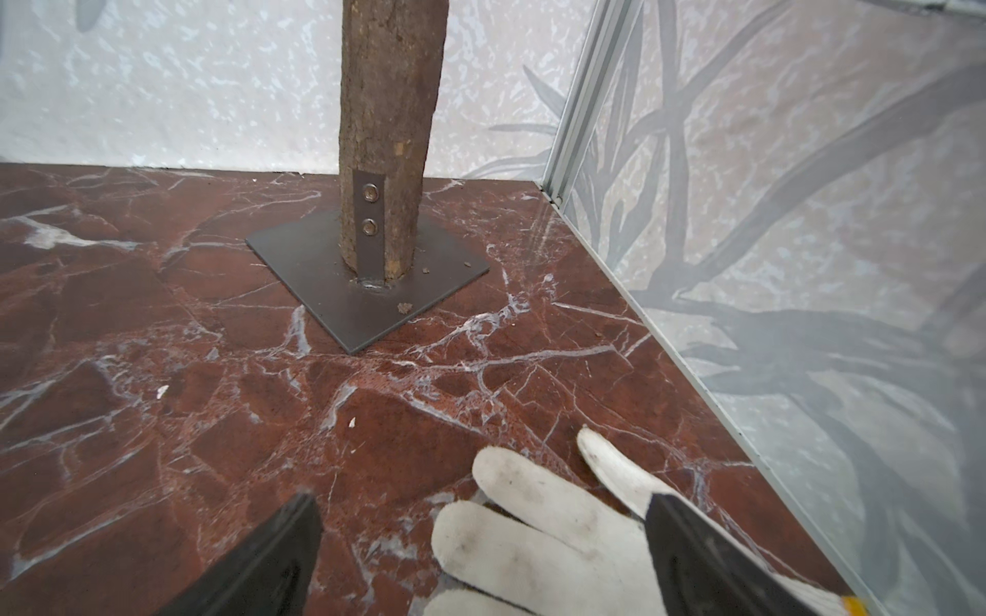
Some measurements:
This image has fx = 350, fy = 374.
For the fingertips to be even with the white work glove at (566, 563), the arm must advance 3.6 cm.
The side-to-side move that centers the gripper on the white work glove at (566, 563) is 4.0 cm right.
